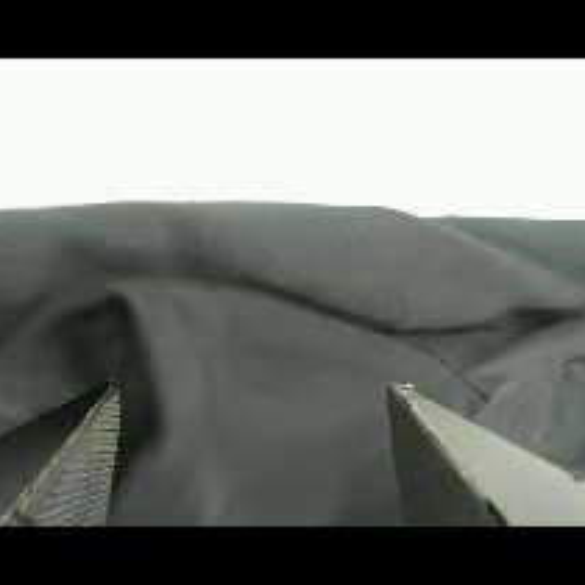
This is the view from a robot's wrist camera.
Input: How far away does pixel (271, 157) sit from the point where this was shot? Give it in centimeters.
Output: It's roughly 22.8 centimeters from the lens.
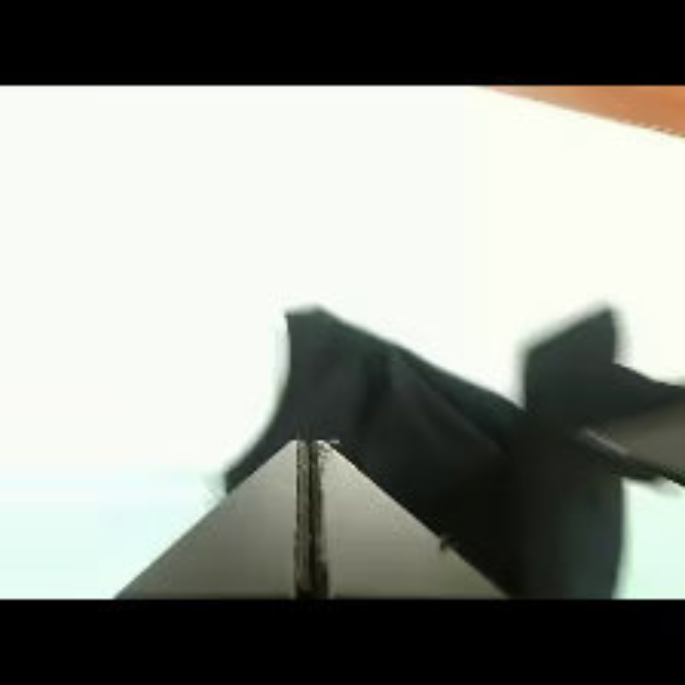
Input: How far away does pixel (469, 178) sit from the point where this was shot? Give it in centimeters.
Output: It's roughly 68.0 centimeters from the lens.
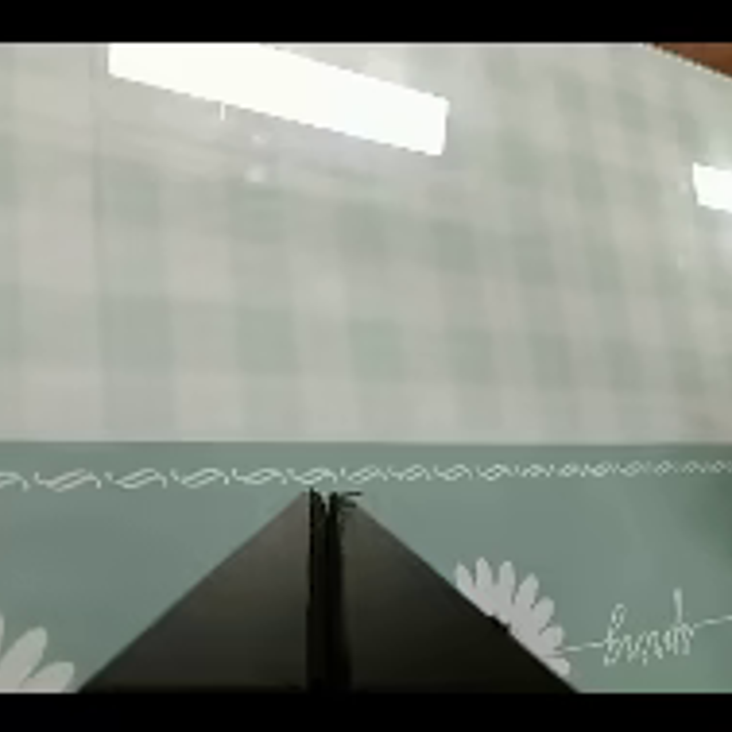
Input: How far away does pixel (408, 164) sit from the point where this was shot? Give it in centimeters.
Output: It's roughly 63.4 centimeters from the lens.
